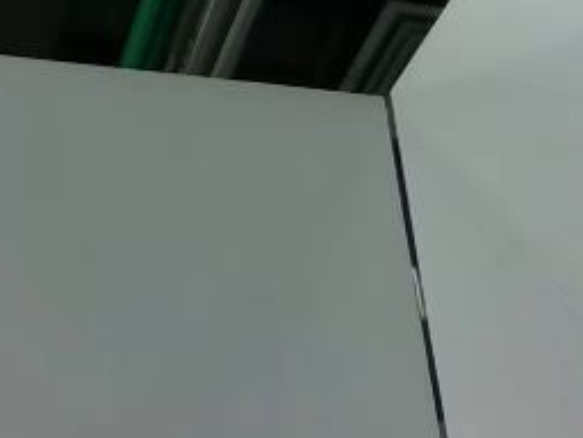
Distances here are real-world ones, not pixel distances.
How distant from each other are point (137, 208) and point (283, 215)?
10.5cm

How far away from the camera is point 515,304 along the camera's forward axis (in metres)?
0.835

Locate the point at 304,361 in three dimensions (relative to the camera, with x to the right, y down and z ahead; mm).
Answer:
(8, 93, 902)

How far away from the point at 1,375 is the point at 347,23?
1.111 meters

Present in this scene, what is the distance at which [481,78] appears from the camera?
0.900 m

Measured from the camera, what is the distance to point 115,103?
961 millimetres

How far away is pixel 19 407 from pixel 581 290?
0.332 m

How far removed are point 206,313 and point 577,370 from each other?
249mm

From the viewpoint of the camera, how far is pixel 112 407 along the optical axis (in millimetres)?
838

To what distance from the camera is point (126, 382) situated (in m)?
0.850

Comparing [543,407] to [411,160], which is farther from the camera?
[411,160]

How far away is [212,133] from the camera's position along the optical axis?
0.976m

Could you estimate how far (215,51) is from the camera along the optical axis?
169.9 centimetres

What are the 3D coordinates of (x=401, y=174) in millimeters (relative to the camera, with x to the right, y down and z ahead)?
(82, -33, 1017)

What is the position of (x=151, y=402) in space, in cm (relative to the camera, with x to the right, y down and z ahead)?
(-8.6, 11.3, 84.8)

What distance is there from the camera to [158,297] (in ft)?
2.917

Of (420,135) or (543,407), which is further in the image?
(420,135)

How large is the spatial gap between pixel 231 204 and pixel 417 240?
0.136m

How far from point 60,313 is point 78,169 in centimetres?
11.0

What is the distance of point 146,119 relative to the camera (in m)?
0.962
